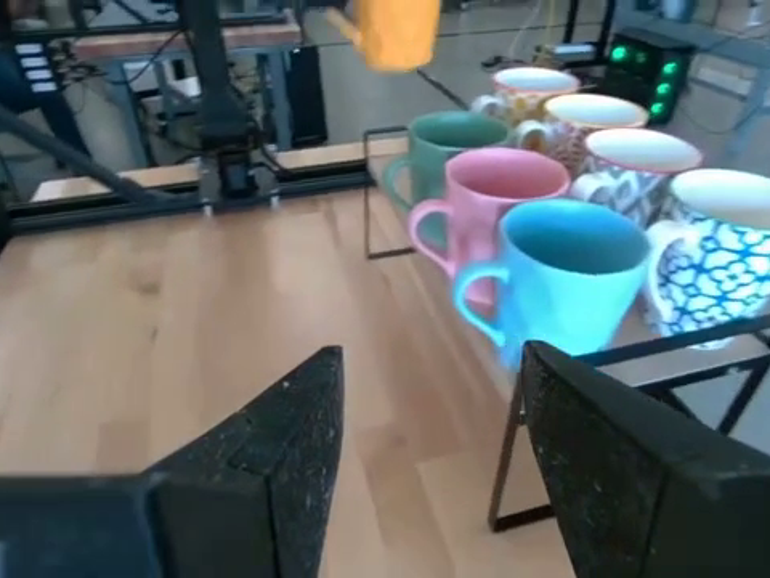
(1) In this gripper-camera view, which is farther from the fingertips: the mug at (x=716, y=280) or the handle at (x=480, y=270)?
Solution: The mug
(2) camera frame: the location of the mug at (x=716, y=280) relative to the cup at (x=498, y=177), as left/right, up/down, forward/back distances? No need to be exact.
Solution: 12 cm to the right, 8 cm down and 8 cm back
